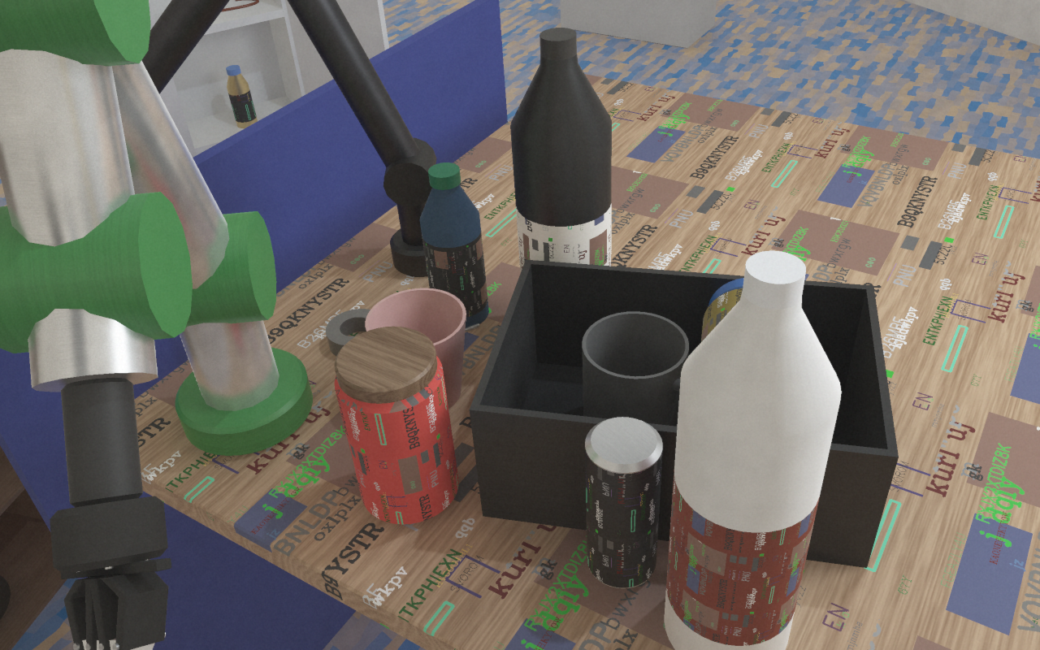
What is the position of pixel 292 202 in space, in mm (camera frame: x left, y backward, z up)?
(302, -1200, 162)

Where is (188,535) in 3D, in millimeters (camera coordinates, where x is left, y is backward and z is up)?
(445, -1215, -282)

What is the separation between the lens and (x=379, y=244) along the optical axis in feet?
3.547

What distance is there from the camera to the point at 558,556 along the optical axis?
70.8cm

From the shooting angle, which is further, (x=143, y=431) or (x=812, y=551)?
(x=143, y=431)

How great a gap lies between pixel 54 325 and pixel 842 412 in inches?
24.90

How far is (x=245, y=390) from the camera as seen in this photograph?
2.633 ft

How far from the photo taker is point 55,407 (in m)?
0.982

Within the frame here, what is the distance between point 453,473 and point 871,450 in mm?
322

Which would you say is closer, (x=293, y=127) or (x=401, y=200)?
(x=401, y=200)

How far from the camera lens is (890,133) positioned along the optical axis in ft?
4.030

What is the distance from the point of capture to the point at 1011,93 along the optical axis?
315.4 cm

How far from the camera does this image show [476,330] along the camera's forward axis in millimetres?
941

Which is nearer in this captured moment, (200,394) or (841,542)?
(841,542)

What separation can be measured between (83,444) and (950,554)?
614mm

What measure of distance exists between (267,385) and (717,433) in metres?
0.470

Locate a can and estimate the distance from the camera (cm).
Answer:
[622, 500], 61.7 cm

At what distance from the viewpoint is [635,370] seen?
82.5cm
